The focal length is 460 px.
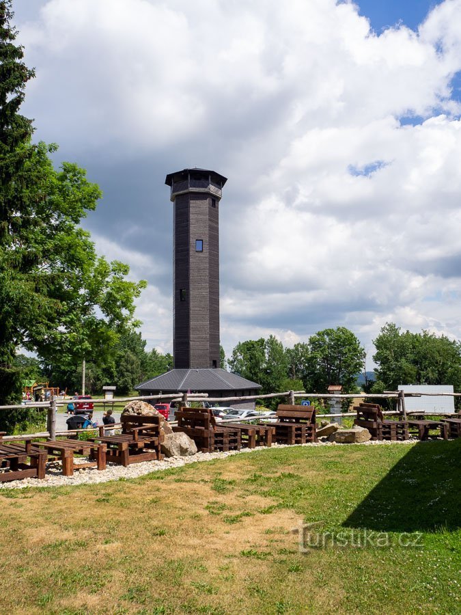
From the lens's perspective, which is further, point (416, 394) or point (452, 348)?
point (452, 348)

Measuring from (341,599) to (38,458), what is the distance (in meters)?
7.62

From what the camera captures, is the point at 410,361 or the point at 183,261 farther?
the point at 410,361

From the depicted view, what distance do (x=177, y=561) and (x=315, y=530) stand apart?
2065 mm

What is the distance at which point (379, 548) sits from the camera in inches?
222

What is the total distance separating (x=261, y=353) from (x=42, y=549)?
230 ft

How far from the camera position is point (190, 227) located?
137 feet

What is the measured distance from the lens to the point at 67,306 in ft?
77.3

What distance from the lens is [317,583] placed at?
4785mm

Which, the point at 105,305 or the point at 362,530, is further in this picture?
the point at 105,305

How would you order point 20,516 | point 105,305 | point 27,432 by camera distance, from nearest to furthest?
point 20,516 → point 27,432 → point 105,305

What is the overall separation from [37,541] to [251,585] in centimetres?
306

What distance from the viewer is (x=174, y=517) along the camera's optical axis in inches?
283

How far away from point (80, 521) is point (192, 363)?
113ft

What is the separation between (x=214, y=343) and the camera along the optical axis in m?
42.1

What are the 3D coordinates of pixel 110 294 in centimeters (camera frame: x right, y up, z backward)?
(-669, 74, -2550)

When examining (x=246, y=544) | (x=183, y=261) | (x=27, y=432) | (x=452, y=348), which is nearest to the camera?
(x=246, y=544)

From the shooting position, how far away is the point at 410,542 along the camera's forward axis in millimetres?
5801

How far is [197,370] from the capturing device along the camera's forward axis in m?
40.8

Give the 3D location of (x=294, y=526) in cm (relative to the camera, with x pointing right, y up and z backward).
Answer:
(94, -319, -668)

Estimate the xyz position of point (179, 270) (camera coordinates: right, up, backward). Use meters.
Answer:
(-4.71, 3.42, -42.12)

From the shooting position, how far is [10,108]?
19.5 meters

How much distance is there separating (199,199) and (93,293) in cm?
2020
